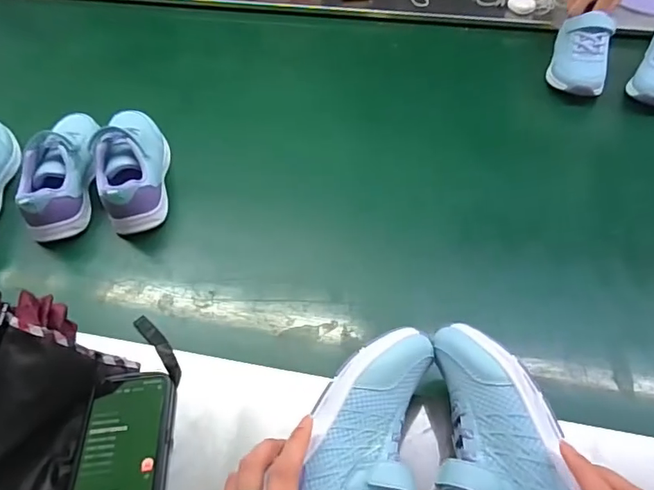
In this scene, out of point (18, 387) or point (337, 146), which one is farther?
point (337, 146)

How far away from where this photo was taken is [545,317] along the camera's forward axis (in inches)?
20.74

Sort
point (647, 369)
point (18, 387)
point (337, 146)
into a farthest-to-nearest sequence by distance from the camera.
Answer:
point (337, 146), point (647, 369), point (18, 387)

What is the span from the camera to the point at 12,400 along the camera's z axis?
408 millimetres

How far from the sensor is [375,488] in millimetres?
354

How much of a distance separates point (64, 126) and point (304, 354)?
488 millimetres

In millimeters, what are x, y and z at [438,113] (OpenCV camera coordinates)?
(189, -223, 781)

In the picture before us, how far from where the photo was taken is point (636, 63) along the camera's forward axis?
0.781 meters

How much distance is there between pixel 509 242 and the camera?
0.606 m

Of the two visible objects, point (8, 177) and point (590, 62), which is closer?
point (8, 177)

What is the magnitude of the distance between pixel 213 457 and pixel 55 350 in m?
0.173

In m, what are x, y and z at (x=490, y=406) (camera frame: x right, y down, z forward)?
(0.132, 0.130, 0.379)

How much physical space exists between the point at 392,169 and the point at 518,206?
0.187m

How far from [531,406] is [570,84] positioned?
59.9 centimetres

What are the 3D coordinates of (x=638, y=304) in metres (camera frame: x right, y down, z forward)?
(0.365, 0.069, 0.542)

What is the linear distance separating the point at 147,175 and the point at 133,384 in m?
0.279

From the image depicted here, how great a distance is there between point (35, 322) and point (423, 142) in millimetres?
565

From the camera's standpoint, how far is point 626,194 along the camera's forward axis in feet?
2.082

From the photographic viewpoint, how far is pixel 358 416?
375 mm

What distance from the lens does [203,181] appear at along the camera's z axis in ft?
2.283

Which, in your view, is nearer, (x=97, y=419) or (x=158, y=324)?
(x=97, y=419)

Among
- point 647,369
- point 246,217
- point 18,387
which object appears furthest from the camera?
point 246,217

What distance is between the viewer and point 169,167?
70.8 cm
